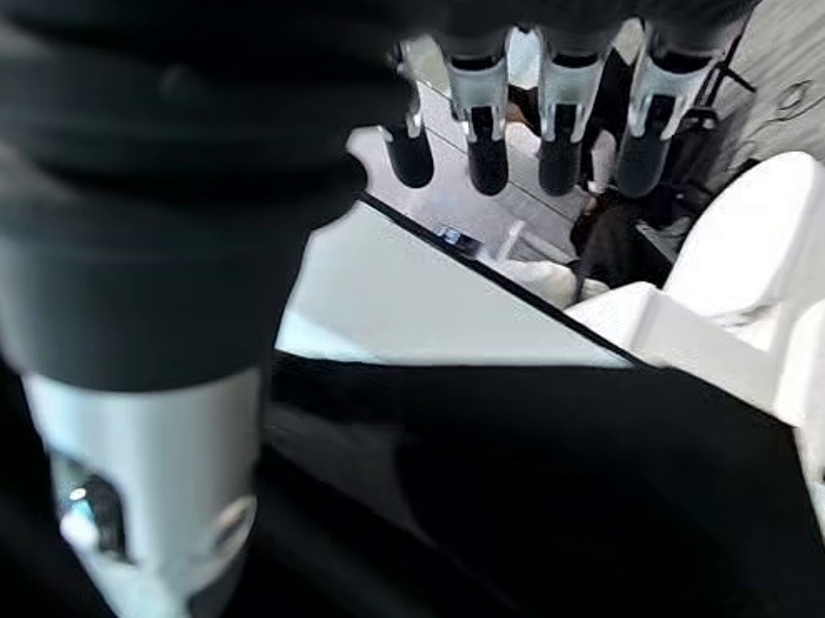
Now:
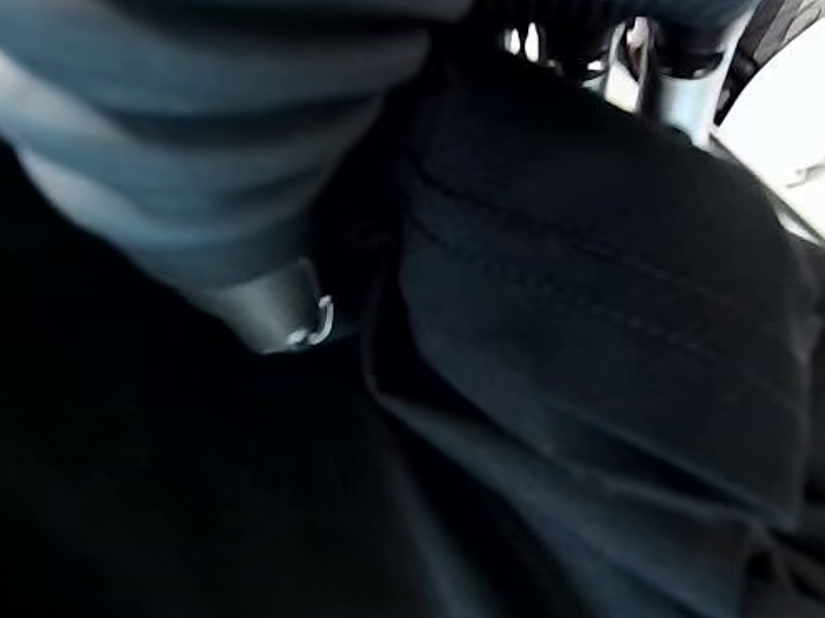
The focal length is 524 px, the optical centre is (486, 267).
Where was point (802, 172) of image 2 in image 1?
[746, 314]
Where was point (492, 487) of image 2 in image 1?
out of view
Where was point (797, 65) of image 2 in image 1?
[731, 214]
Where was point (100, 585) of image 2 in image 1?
out of view
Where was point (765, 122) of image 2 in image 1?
[713, 265]
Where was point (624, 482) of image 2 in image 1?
out of view
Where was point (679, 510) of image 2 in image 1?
out of view
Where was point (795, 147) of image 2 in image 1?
[739, 289]
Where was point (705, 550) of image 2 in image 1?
out of view
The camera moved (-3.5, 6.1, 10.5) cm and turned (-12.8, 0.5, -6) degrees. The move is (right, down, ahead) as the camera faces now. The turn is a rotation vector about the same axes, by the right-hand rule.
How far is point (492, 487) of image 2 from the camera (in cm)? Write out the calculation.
Same point in image 1: out of view, so can't triangulate
Depth by eye ≈ 8.6 cm
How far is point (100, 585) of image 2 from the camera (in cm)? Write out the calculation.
Same point in image 1: out of view, so can't triangulate
Depth by eye ≈ 8.1 cm
